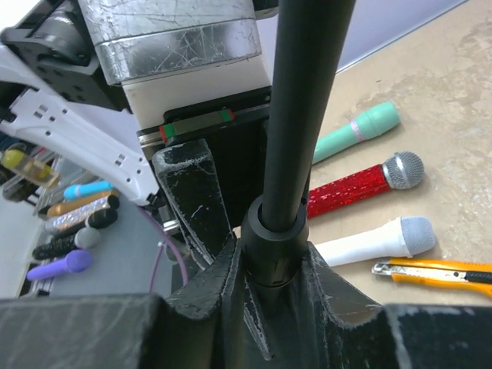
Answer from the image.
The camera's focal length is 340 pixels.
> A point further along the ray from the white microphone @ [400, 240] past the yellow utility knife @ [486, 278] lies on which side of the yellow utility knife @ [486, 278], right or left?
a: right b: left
a: right
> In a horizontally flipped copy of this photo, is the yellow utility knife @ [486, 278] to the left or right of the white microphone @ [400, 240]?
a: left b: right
a: left
